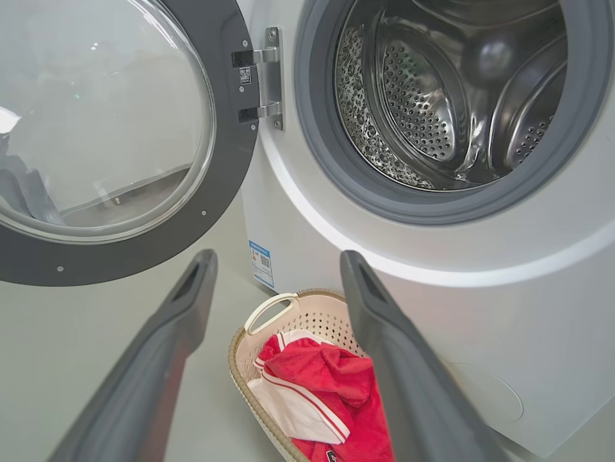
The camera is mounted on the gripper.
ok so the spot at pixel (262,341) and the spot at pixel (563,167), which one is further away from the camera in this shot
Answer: That would be the spot at pixel (262,341).
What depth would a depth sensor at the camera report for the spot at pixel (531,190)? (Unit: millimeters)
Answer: About 334 mm from the camera.
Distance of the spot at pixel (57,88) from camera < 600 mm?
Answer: Yes
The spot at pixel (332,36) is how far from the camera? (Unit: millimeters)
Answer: Looks like 433 mm.
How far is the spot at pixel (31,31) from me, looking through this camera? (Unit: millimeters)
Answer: Around 270 mm.
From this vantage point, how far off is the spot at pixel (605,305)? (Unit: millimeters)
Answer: 319 mm, roughly.
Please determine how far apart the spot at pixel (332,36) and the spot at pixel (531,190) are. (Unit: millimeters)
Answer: The distance is about 302 mm.
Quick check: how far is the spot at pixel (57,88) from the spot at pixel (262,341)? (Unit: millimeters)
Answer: Roughly 424 mm in a straight line.
